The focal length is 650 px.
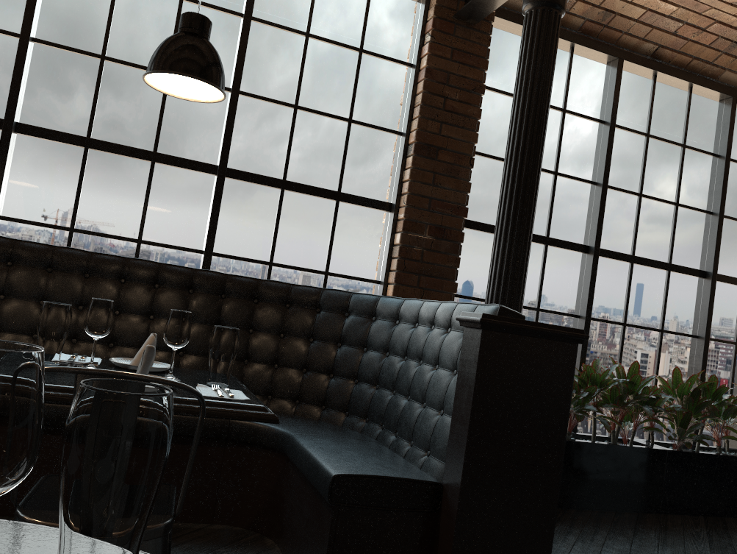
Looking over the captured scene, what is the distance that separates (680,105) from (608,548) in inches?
147

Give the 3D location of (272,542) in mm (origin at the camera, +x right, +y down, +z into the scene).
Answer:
(-439, 1209, 2972)

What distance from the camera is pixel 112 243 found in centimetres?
400

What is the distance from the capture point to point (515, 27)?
195 inches

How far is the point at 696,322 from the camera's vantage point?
556 cm

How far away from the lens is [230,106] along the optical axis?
4.17 metres

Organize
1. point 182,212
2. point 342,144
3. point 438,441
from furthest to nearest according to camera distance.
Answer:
point 342,144
point 182,212
point 438,441

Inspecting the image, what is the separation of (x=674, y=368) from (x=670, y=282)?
808 mm

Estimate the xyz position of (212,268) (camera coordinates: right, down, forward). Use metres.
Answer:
(-1.01, -0.05, 4.21)

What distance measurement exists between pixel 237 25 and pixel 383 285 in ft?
6.49

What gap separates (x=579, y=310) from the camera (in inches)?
203

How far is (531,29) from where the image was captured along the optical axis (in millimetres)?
3532

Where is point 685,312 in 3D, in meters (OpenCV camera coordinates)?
(2.69, 0.30, 5.52)

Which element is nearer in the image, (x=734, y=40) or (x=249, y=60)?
(x=249, y=60)

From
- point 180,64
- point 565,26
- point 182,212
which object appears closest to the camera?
point 180,64

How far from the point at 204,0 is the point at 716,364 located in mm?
4997

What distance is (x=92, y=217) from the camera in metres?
3.97

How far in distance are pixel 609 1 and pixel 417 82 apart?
5.25 feet

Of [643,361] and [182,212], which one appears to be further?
[643,361]

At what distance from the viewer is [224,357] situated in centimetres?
231

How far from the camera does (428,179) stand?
450cm

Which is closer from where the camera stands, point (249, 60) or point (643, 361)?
point (249, 60)

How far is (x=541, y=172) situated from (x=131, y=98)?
301cm
